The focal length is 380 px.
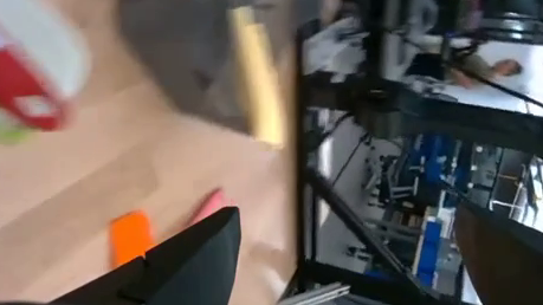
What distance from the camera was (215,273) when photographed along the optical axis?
0.09 meters

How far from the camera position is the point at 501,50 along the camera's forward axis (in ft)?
11.28

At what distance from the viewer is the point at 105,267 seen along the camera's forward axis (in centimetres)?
30.0

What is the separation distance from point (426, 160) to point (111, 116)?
4.61 meters

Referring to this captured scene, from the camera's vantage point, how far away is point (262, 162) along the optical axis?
505mm

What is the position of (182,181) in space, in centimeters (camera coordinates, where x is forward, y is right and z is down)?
(36.3, -8.1, 2.7)

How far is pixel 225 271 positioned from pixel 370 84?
0.47m

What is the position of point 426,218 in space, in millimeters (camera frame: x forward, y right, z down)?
(4575, 1918, 814)

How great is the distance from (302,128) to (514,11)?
11.532 feet

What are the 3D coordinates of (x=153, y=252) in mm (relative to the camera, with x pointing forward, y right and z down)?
(79, -23, 20)

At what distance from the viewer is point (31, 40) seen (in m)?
0.22

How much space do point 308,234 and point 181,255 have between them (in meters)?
0.64

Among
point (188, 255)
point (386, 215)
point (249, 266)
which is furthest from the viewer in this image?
point (386, 215)

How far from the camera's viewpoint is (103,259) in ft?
0.97

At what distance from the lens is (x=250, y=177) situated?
19.13 inches

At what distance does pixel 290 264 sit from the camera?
689 millimetres

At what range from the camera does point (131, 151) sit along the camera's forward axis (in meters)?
0.30

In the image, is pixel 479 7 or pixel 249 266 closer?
pixel 249 266

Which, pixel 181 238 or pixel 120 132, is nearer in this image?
pixel 181 238

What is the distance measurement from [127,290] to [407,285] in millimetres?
657

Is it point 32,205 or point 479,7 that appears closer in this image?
point 32,205

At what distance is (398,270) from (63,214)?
0.53m

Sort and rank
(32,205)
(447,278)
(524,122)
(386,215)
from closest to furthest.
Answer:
(32,205) < (524,122) < (447,278) < (386,215)
